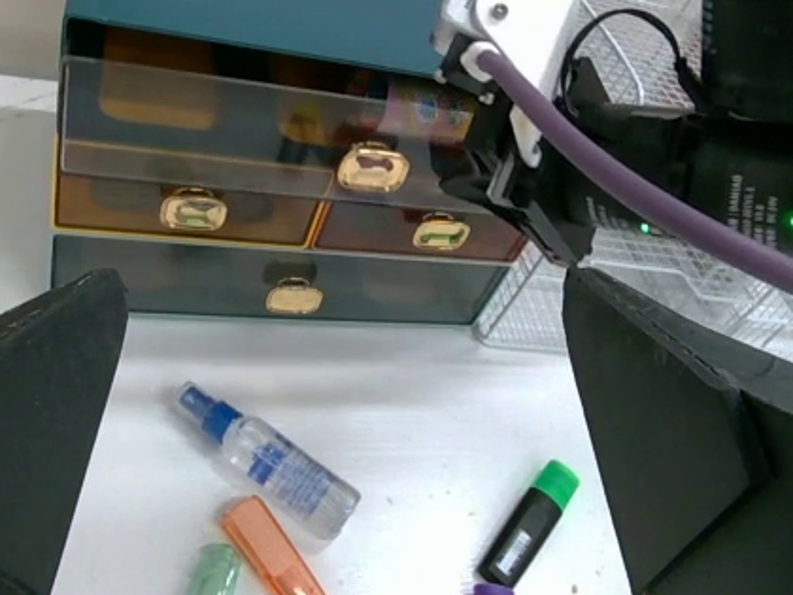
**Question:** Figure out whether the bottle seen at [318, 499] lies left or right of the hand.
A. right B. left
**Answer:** B

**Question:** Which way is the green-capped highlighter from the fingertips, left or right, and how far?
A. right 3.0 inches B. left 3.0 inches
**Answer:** B

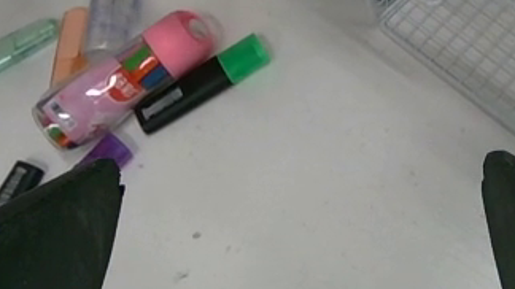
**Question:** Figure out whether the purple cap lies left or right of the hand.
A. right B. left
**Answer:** B

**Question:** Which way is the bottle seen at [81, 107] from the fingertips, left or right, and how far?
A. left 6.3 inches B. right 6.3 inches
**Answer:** A

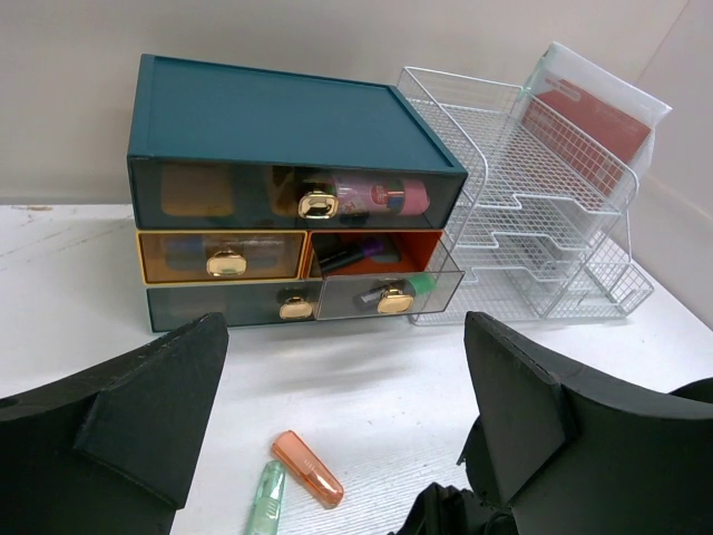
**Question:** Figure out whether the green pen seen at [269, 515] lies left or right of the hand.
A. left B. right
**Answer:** A

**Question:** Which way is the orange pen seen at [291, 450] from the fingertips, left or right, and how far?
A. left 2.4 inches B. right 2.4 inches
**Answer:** A

